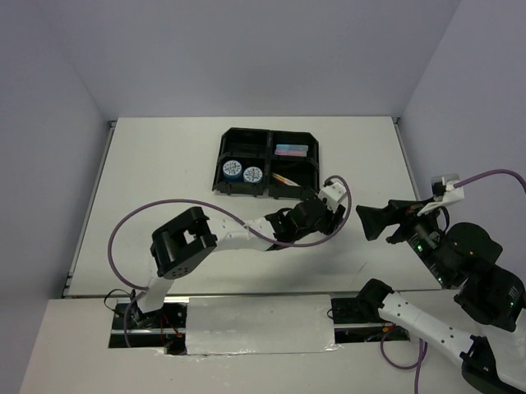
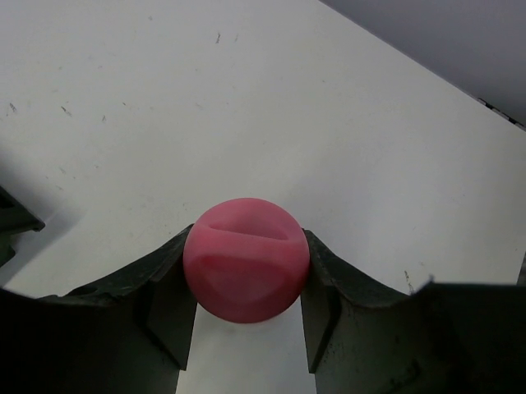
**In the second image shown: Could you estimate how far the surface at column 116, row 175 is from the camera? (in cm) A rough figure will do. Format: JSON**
{"answer_cm": 23}

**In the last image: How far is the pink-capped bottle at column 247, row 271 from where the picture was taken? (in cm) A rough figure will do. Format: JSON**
{"answer_cm": 10}

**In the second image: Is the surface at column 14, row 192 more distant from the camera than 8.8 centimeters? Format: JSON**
{"answer": true}

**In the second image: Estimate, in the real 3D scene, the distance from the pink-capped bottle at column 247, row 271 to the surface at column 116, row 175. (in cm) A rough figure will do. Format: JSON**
{"answer_cm": 17}

